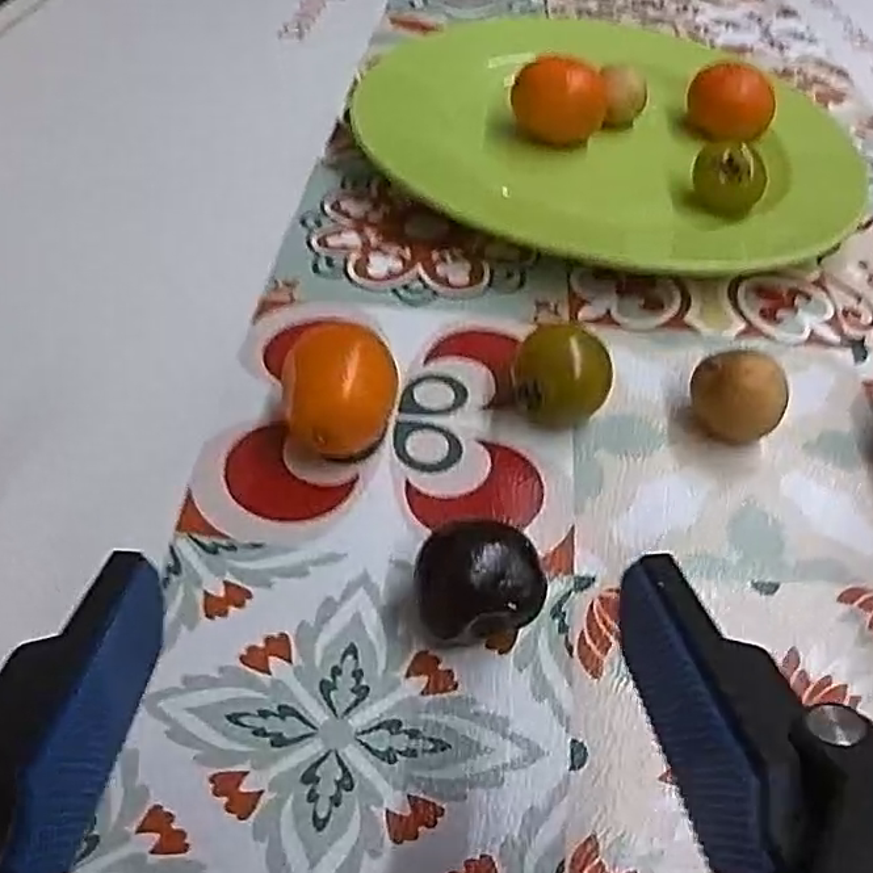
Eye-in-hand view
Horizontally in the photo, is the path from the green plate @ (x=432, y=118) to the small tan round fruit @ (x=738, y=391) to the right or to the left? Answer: right
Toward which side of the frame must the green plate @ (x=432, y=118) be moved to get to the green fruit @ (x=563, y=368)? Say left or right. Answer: right
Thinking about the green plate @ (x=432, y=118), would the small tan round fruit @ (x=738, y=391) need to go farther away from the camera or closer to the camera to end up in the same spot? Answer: farther
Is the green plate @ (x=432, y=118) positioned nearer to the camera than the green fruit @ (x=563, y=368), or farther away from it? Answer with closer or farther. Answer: farther
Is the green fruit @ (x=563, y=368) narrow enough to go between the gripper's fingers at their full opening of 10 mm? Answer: no
